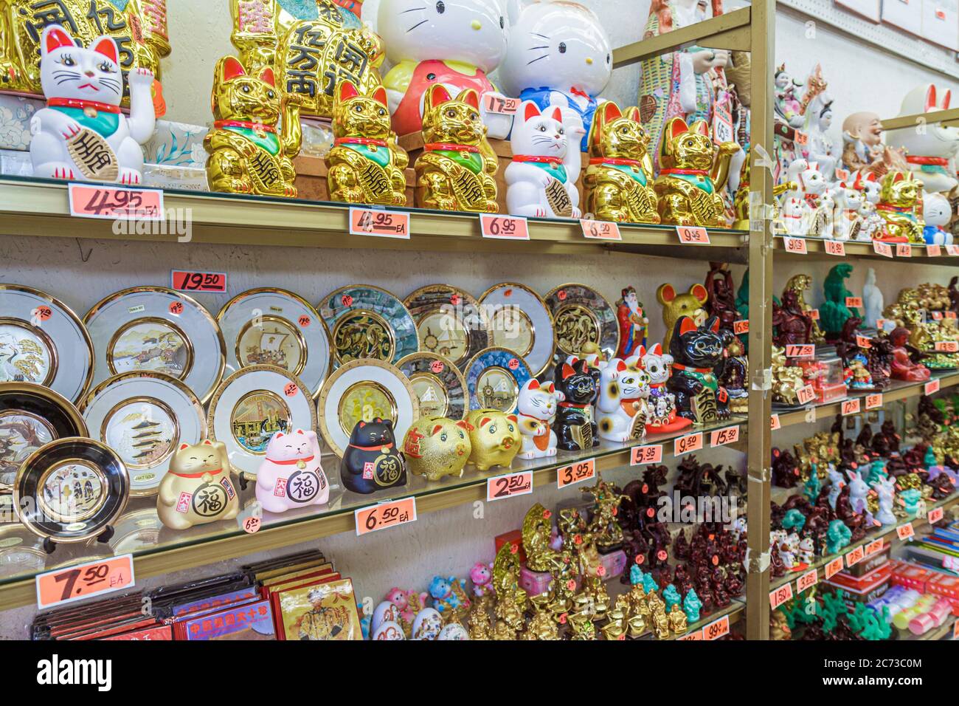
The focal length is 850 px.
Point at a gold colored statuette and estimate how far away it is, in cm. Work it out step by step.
Pixel: (251, 134)
Edge pixels: (234, 57), (260, 195)
Size in pixels = √((260 − 234)² + (195 − 57)²) = 140 px
Actual size ≈ 16.5 cm
Depth = focal length × actual size / size in pixels = 850 × 16.5 / 140 = 100.2 cm
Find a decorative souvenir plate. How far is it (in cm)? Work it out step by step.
Pixel: (156, 337)
Edge pixels: (83, 317), (223, 357)
Size in pixels = √((223 − 83)² + (357 − 317)²) = 146 px
Actual size ≈ 19.2 cm
Depth = focal length × actual size / size in pixels = 850 × 19.2 / 146 = 111.8 cm
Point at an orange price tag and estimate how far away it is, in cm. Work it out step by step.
Pixel: (85, 581)
Edge pixels: (37, 594), (133, 568)
Size in pixels = √((133 − 37)² + (594 − 568)²) = 99 px
Actual size ≈ 10.0 cm
Depth = focal length × actual size / size in pixels = 850 × 10.0 / 99 = 85.9 cm
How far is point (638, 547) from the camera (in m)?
1.555
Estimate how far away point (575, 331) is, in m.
1.573
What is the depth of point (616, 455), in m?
1.323
